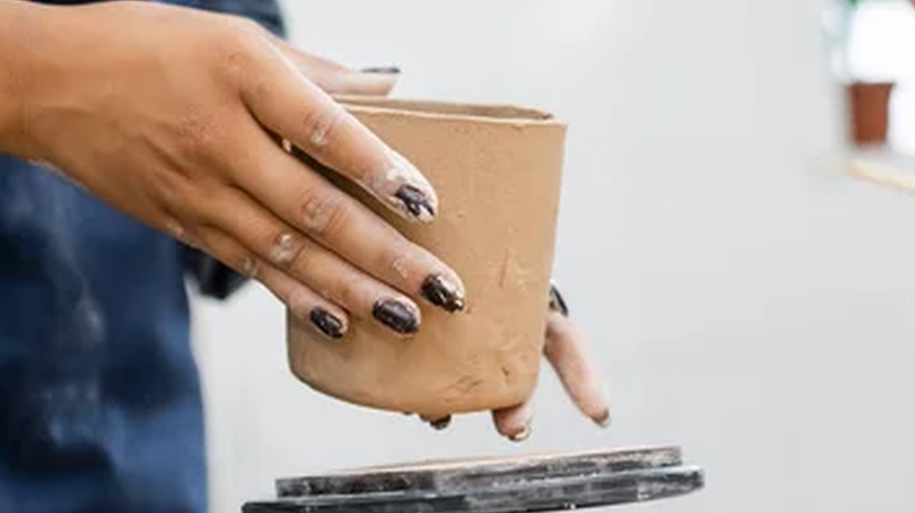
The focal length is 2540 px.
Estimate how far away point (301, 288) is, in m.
0.893
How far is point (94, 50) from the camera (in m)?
0.880
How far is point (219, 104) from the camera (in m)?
0.861
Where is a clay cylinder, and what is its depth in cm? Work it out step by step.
Location: (475, 247)
Endpoints: (413, 413), (506, 107)
Span in pixels = sqrt((506 - 413)^2 + (413 - 107)^2) = 320 px
True span ≈ 11.4 cm
Distance = focal length * true span / span in pixels = 2540 * 11.4 / 320 = 90.5 cm
